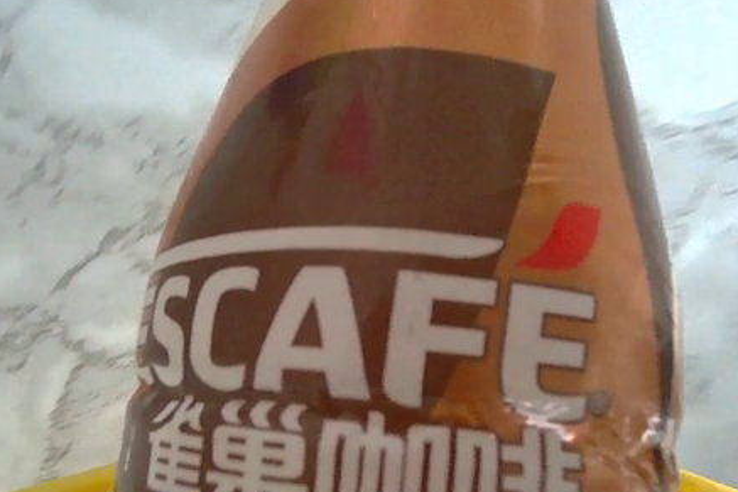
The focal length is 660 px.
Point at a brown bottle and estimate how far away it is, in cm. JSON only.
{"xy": [394, 322], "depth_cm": 5.9}
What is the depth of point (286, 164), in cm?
6.4
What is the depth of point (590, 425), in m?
0.06
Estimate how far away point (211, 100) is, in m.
0.12
